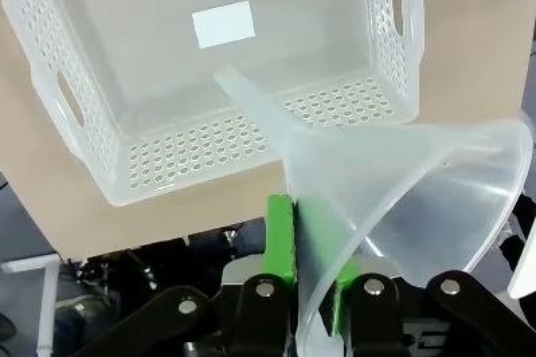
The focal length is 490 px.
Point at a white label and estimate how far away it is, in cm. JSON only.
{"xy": [229, 23], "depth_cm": 41.6}
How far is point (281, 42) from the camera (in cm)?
43.9
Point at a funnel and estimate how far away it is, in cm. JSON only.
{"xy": [419, 214], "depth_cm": 16.3}
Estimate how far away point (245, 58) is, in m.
0.440
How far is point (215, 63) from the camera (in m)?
0.436
